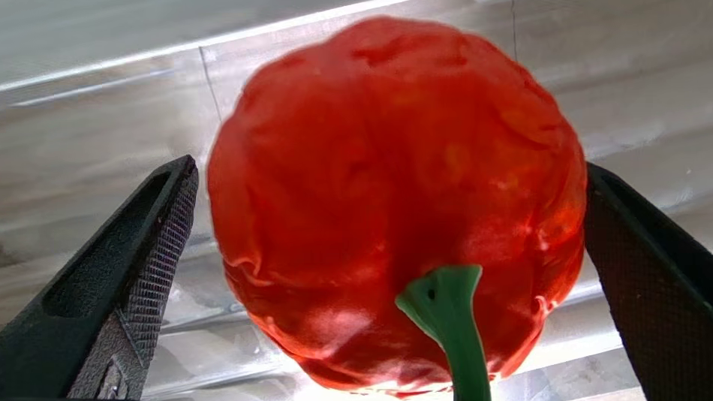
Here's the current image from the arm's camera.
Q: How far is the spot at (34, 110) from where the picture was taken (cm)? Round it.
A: 19cm.
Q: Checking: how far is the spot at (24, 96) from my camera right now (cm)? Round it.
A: 19cm.
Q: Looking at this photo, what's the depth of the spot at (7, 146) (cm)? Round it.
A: 19cm.
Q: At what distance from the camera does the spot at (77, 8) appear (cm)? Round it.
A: 18cm.
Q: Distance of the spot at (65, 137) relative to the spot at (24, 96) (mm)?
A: 21mm.
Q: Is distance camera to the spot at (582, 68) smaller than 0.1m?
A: No.
